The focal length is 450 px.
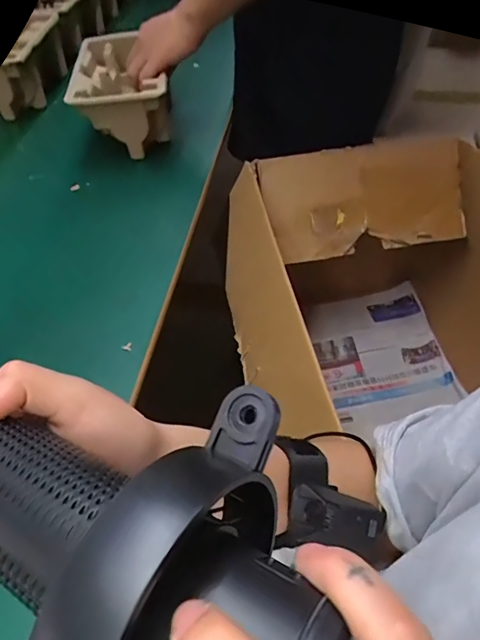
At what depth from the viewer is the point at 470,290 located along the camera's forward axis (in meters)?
0.98

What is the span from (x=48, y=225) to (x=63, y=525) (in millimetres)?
649

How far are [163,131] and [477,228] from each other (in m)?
0.55

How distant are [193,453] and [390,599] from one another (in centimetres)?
7.8

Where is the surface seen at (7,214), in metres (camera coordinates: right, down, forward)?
(-0.365, -0.165, 0.713)

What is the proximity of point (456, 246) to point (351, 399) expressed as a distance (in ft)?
1.15

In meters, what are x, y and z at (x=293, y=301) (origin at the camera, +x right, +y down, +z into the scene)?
(0.068, -0.023, 0.573)

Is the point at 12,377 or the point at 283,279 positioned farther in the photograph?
the point at 283,279

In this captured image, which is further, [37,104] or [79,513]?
[37,104]

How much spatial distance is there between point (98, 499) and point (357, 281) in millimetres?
841

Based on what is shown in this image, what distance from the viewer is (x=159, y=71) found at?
626mm

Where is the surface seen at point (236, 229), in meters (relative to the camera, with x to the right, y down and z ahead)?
(-0.005, -0.149, 0.751)

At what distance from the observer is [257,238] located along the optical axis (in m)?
0.68

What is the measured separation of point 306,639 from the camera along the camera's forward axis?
0.413 feet

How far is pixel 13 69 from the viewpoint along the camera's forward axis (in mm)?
726

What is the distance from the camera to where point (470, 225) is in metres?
0.77

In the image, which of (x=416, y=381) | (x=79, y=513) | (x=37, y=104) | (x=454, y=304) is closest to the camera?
(x=79, y=513)

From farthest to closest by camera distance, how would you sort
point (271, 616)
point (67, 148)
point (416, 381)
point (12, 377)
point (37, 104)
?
point (416, 381), point (37, 104), point (67, 148), point (12, 377), point (271, 616)

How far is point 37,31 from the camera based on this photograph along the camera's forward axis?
2.513 ft

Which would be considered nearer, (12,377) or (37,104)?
(12,377)

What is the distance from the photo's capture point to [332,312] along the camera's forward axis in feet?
3.29

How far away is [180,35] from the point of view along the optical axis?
568mm

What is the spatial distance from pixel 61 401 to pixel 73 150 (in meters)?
0.58
